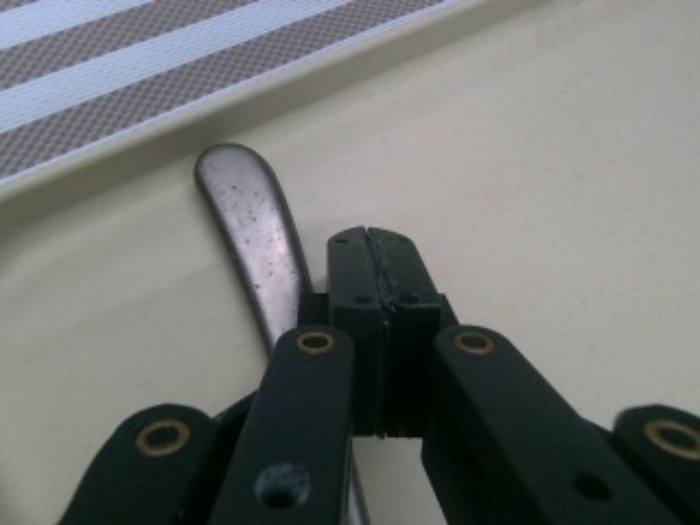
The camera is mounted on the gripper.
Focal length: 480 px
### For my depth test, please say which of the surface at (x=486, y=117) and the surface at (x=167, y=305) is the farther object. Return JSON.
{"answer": "surface at (x=486, y=117)"}

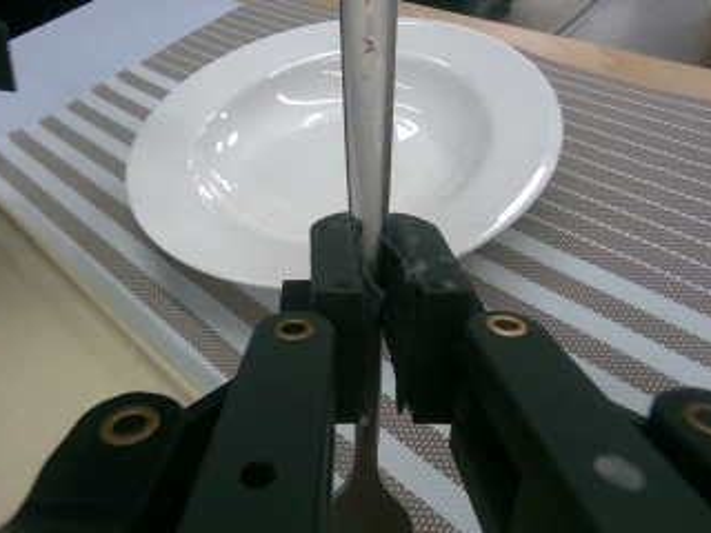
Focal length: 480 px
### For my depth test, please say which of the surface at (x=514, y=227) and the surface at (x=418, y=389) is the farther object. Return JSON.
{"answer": "surface at (x=514, y=227)"}

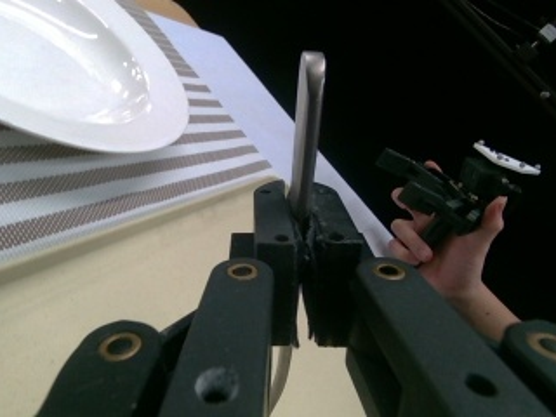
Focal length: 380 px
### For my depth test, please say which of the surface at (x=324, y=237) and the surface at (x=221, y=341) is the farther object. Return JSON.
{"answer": "surface at (x=324, y=237)"}

